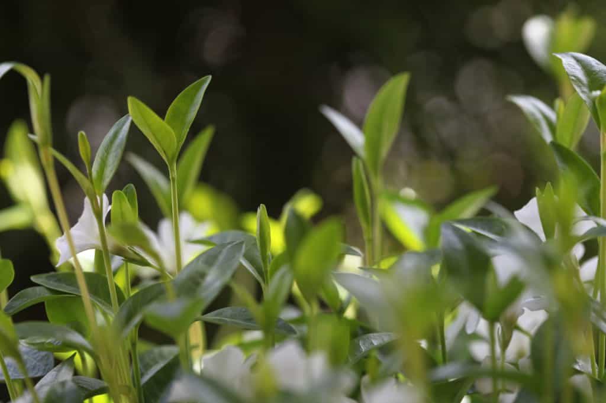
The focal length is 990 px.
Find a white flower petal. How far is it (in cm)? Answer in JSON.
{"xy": [82, 232], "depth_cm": 32.0}
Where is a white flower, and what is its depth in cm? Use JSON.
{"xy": [306, 371], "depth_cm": 24.9}
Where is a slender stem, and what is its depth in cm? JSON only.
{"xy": [68, 234], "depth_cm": 28.1}
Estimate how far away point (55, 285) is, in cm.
31.2
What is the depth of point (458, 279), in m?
0.27
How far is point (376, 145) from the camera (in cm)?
40.1
